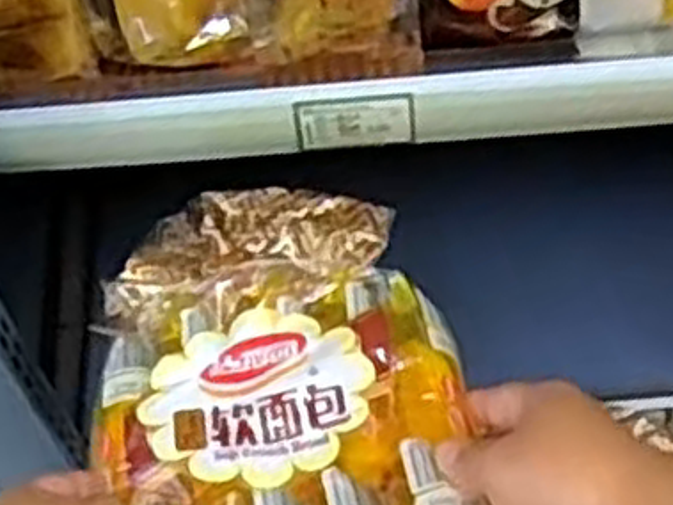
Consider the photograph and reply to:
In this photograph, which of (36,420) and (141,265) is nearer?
(141,265)

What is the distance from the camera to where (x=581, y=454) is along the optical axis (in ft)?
1.439

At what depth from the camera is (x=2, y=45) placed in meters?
0.586

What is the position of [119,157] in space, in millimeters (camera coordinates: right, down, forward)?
(-119, -53, 642)

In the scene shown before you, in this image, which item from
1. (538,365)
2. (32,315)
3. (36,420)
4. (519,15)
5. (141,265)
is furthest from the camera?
(32,315)

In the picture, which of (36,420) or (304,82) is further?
(36,420)

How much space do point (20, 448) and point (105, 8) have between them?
0.324 m

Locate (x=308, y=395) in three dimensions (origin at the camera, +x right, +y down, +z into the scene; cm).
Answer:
(-1.3, 6.6, 54.4)

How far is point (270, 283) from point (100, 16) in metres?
0.158

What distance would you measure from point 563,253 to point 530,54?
28.5 cm

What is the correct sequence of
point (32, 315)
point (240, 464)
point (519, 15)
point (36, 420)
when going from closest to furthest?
point (240, 464) < point (519, 15) < point (36, 420) < point (32, 315)

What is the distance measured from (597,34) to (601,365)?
30.7 cm

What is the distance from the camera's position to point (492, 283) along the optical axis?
2.746 ft

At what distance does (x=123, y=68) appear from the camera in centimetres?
60.3

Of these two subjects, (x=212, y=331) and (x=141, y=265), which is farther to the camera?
(x=141, y=265)

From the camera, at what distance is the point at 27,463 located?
0.782 metres

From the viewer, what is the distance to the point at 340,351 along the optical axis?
1.819 ft

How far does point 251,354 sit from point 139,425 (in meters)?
0.062

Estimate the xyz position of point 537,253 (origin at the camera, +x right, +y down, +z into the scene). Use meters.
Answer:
(0.148, 0.001, 0.855)

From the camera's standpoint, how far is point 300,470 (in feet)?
1.728

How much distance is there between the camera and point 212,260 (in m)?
0.630

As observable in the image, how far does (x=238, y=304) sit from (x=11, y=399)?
0.191m

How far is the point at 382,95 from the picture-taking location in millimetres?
612
